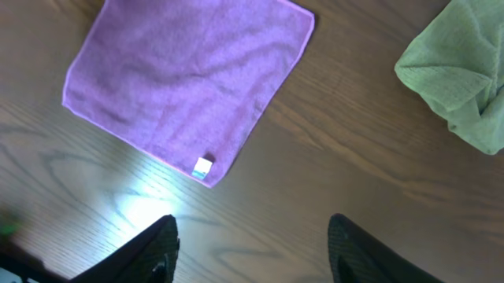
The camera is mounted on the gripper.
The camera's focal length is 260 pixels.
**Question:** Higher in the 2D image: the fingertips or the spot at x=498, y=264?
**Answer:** The fingertips.

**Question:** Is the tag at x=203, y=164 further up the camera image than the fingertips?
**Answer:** Yes.

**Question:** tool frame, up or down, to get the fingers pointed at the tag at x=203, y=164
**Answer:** Down.

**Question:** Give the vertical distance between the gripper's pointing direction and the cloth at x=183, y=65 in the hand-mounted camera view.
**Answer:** 14 millimetres up.

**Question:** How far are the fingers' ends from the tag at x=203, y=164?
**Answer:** About 305 millimetres.

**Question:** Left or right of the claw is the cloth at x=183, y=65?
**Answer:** Left.

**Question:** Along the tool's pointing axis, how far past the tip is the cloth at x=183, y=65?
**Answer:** About 324 millimetres.

